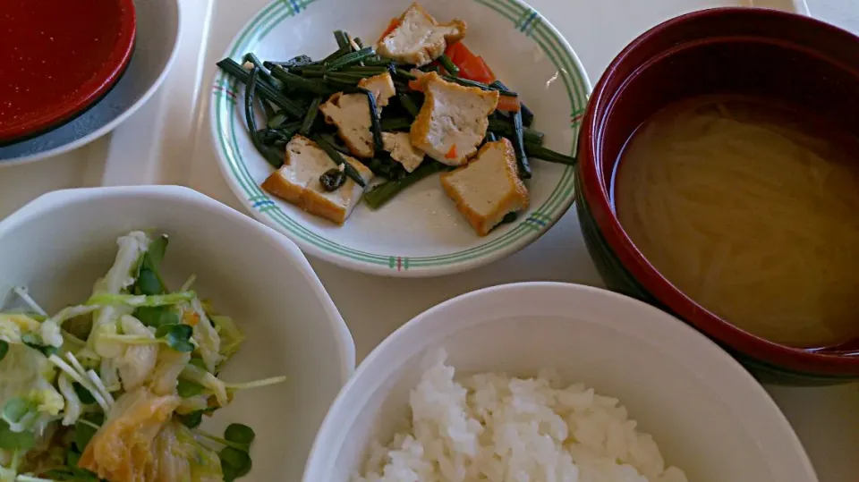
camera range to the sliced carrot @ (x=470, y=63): 376 mm
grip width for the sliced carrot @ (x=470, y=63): 11 mm
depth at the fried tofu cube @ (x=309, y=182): 329 mm
